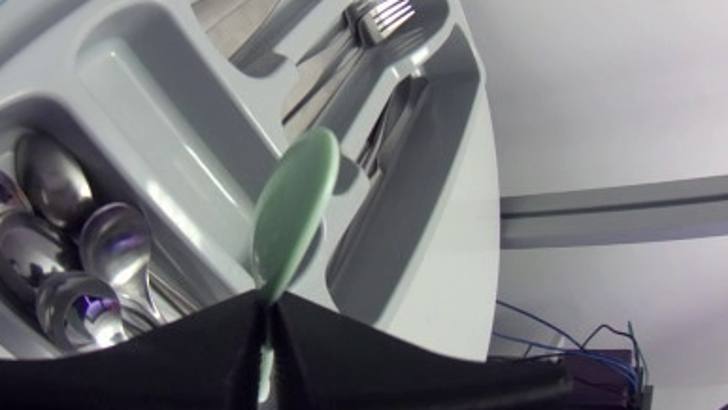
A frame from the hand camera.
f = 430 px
Query: In this image, which is closer: the metal spoons at (46,246) or the spot at (234,316)?
Result: The spot at (234,316)
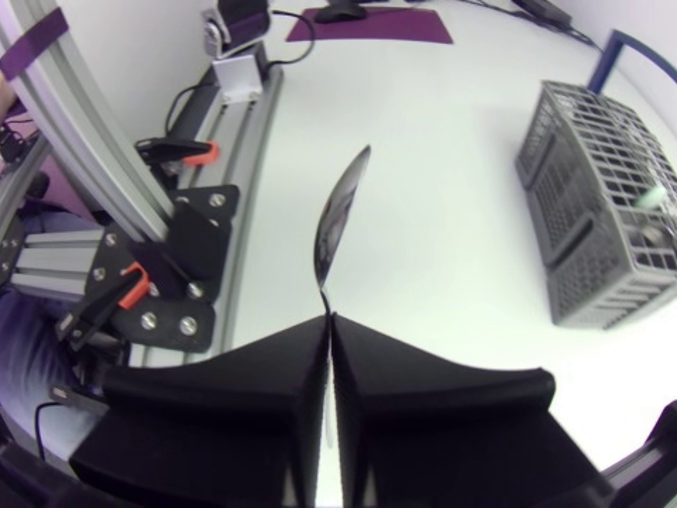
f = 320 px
Query: In this image, which is closer: the spot at (580,395) or the spot at (501,38)?
Result: The spot at (580,395)
